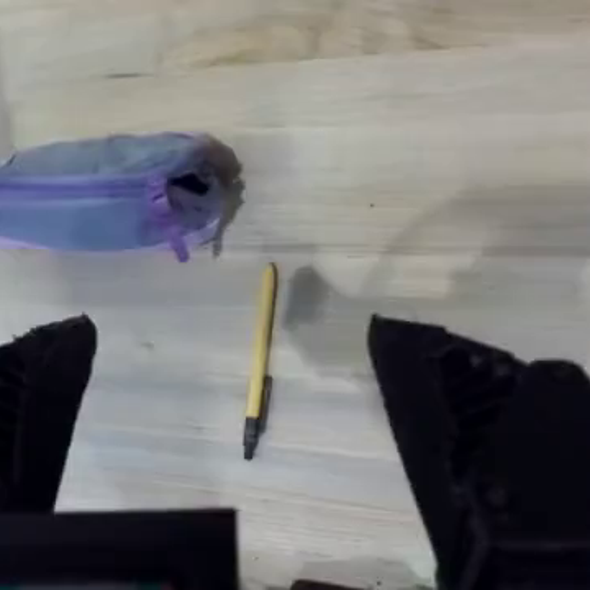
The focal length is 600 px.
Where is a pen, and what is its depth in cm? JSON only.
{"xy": [258, 403], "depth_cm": 44.1}
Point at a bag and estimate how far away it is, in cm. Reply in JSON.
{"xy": [123, 190], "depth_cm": 36.7}
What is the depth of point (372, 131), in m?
0.414
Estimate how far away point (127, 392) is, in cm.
48.1
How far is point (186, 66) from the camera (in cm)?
44.9
